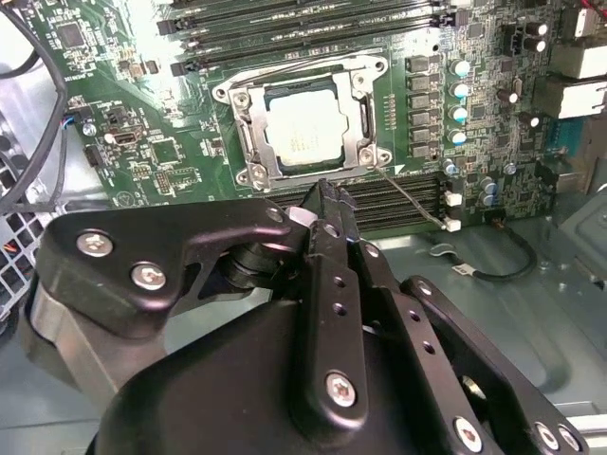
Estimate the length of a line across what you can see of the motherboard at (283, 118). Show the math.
Actual size ≈ 30.4 cm
Opposite edges: (72, 118), (583, 118)
Size in the image = 583 − 72 = 511 px
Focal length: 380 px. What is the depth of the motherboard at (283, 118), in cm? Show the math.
Distance = focal length × actual size ÷ size in the image = 380 × 30.4 ÷ 511 = 22.6 cm
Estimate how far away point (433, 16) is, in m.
0.20
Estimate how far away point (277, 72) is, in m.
0.21
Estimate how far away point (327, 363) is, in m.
0.07
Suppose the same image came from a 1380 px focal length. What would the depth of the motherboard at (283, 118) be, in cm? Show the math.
Distance = focal length × actual size ÷ size in the image = 1380 × 30.4 ÷ 511 = 82.1 cm
